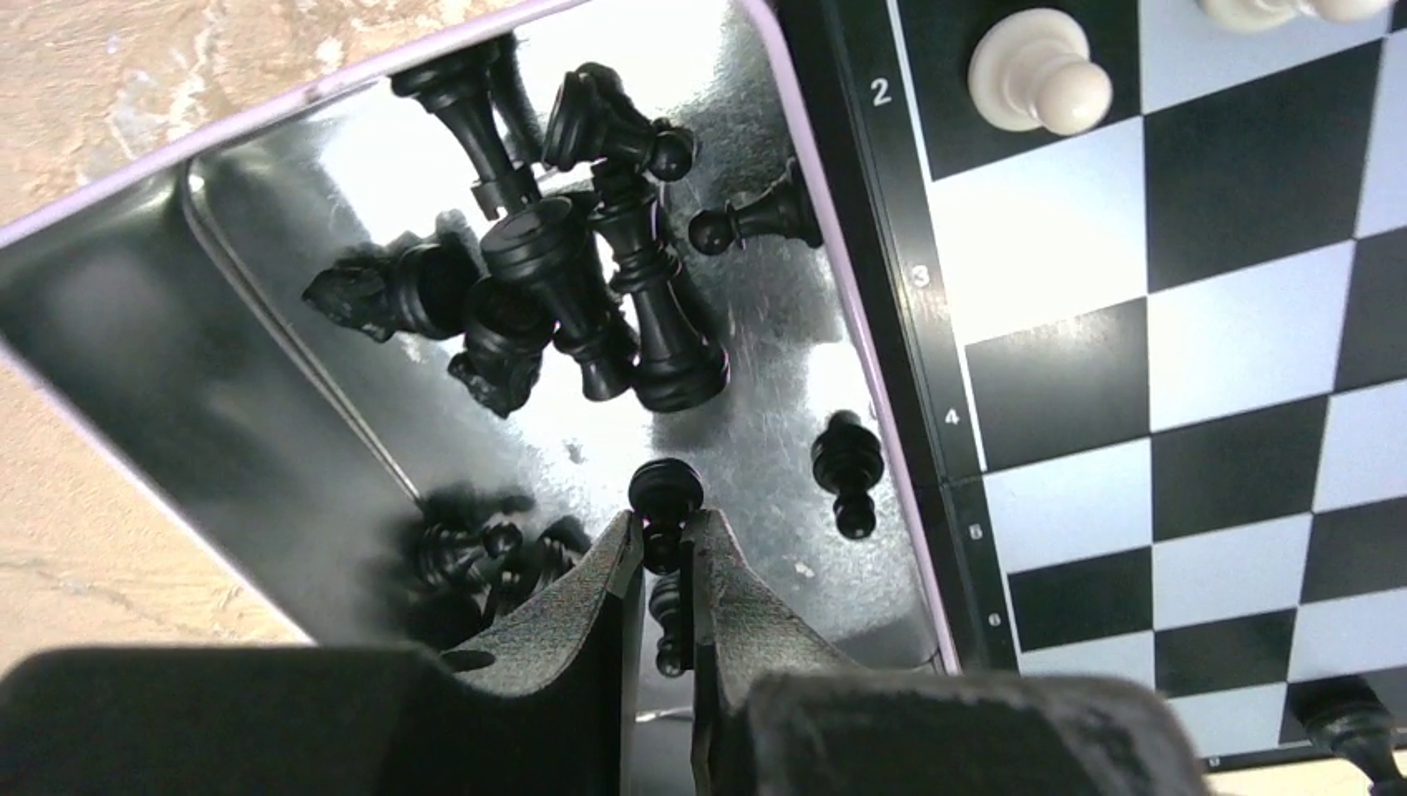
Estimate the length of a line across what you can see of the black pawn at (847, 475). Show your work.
Physical size ≈ 1.5 cm
Opposite edges: (813, 475), (881, 475)
Apparent size = 881 - 813 = 68 px
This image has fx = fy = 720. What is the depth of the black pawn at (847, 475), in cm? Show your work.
Depth = focal length × physical size / apparent size = 720 × 1.5 / 68 = 15.9 cm
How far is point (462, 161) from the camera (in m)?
0.127
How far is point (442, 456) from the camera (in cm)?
16.8
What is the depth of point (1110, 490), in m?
0.148
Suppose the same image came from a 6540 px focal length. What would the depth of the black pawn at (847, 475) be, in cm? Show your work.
Depth = focal length × physical size / apparent size = 6540 × 1.5 / 68 = 144.3 cm
